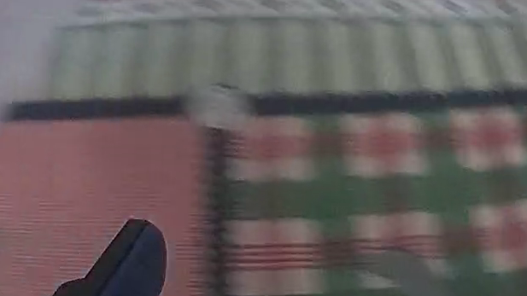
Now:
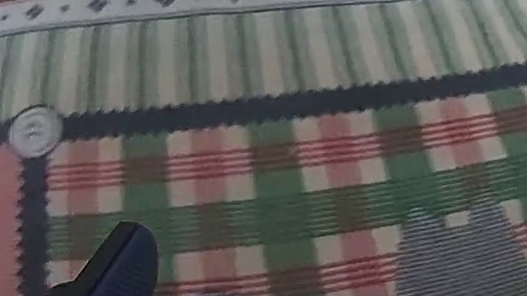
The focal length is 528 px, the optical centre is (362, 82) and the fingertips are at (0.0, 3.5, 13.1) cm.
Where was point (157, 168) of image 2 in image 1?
[335, 144]
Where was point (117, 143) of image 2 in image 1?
[297, 121]
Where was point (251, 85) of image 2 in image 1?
[415, 81]
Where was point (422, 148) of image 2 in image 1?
out of view
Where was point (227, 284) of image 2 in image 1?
[400, 242]
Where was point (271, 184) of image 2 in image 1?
[434, 162]
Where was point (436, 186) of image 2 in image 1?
out of view
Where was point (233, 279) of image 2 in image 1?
[405, 238]
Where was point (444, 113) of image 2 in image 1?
out of view
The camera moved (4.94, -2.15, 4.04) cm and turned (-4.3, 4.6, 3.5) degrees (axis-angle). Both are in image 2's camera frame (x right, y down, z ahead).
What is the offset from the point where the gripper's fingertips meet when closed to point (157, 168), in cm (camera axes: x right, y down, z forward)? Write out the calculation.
Match in image 1: (335, 144)
Lens distortion: too large to triangulate
Depth by eye ~ 18.6 cm
Right of the camera ~ -7.7 cm
Down from the camera ~ 3.2 cm
Offset = (right, down, depth) - fingertips = (-7.7, 3.2, 18.6) - (0.0, 3.5, 13.1) = (-7.7, -0.3, 5.5) cm
Between the fingers? no
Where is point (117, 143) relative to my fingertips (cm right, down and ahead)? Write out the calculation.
Match in image 1: (297, 121)
Lens distortion: too large to triangulate
Depth by eye ~ 18.8 cm
Right of the camera ~ -9.5 cm
Down from the camera ~ 2.4 cm
Offset = (right, down, depth) - fingertips = (-9.5, 2.4, 18.8) - (0.0, 3.5, 13.1) = (-9.5, -1.1, 5.7) cm
Between the fingers? no
